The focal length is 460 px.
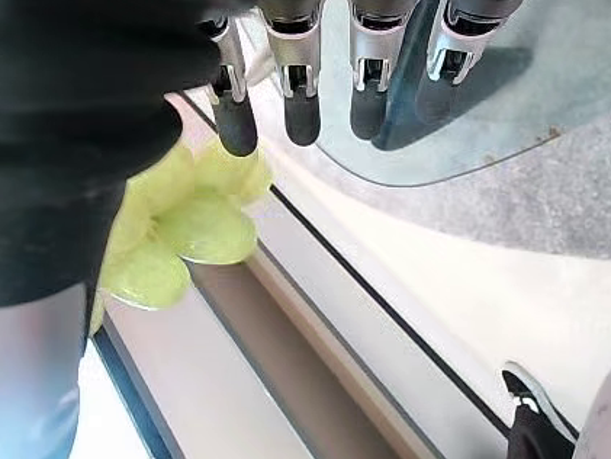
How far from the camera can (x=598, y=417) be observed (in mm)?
301

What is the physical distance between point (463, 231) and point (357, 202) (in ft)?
1.36

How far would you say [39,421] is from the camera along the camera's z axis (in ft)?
0.22

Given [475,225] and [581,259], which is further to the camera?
[475,225]

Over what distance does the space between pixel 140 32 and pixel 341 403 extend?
1.41 meters

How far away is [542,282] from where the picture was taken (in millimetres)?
1009

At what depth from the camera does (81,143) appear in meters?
0.05

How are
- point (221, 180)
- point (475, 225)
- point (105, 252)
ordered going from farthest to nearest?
point (475, 225), point (221, 180), point (105, 252)

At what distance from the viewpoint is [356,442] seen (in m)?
1.28

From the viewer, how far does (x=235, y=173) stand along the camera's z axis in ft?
0.64

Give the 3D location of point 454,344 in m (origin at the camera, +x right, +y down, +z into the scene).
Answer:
(0.469, 0.363, 1.392)

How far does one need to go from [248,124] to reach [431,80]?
0.196ft

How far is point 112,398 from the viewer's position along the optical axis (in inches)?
54.25

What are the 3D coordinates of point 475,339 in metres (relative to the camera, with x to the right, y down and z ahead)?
(0.497, 0.322, 1.297)

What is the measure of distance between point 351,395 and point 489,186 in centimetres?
75.6

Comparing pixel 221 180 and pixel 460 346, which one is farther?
pixel 460 346

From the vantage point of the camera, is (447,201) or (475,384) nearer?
(447,201)

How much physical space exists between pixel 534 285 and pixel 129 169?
1.13 meters

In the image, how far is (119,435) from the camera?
131.3 cm

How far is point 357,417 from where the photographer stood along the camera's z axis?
1.33 metres

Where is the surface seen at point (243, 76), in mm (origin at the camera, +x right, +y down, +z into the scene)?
(-17, -43, 132)

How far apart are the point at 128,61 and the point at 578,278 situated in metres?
1.07

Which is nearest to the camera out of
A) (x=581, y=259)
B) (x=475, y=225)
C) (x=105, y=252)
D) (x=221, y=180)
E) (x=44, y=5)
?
(x=44, y=5)
